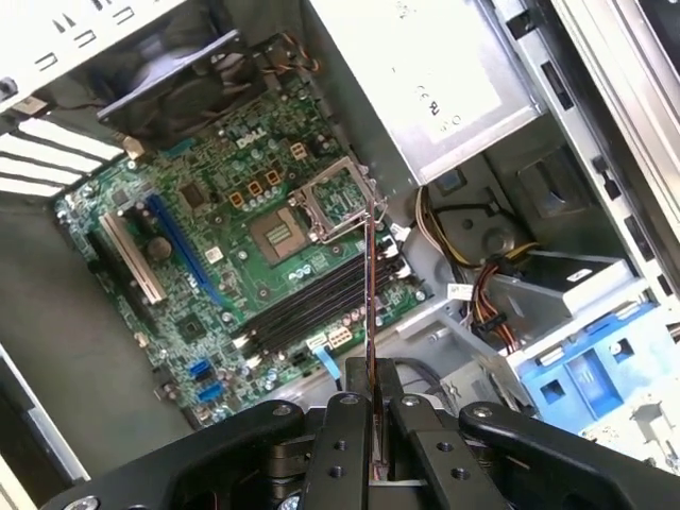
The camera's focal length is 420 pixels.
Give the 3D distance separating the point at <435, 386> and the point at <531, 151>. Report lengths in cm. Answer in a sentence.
The distance of the point at <435, 386> from the point at <531, 151> is about 20.8 cm.

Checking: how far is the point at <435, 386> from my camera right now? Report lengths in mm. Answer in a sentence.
Looking through the camera, the point at <435, 386> is about 368 mm away.

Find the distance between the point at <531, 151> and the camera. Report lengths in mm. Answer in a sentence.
The distance between the lens and the point at <531, 151> is 283 mm.

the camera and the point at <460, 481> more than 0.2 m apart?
No

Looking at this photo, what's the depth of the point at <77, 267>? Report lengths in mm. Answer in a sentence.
From where the picture was taken, the point at <77, 267> is about 356 mm away.

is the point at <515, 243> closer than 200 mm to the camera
No

